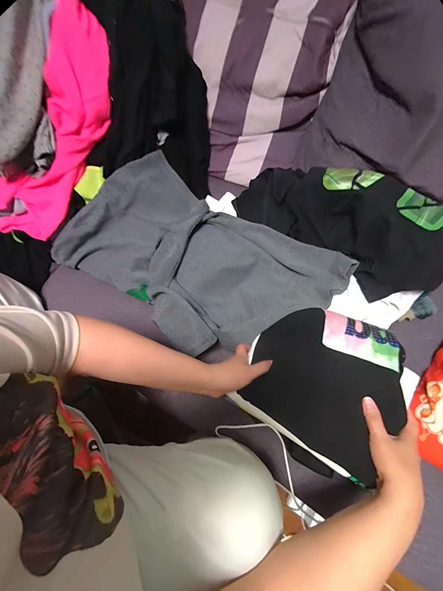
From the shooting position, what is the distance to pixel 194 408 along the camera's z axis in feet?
1.615

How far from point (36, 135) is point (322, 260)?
74.1cm

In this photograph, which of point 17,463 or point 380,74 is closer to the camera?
point 17,463

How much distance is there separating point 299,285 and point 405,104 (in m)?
0.397

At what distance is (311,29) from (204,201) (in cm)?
40.9

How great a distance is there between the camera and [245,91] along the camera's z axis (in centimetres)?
63.7

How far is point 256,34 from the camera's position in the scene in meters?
0.585

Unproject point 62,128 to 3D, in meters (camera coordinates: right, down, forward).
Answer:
(-0.375, -0.383, 0.551)

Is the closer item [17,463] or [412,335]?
[17,463]

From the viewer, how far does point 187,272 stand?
23.23 inches

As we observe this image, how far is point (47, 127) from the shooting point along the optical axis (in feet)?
1.764

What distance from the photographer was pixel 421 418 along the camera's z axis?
438mm

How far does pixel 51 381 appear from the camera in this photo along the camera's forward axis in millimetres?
266

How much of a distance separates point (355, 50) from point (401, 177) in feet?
0.897

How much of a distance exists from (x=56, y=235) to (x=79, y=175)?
0.547 ft

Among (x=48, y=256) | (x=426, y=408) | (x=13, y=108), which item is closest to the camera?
(x=426, y=408)

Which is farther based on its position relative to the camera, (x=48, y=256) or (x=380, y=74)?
(x=48, y=256)

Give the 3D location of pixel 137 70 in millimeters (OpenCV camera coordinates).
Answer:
(-191, -495, 550)

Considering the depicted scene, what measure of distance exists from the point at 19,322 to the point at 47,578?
240mm

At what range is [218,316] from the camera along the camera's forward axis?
23.62 inches

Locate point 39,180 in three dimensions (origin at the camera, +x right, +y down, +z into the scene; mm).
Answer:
(-463, -286, 583)

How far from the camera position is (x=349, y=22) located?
54.9 centimetres

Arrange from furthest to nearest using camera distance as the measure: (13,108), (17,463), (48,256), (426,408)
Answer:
(48,256) → (13,108) → (426,408) → (17,463)
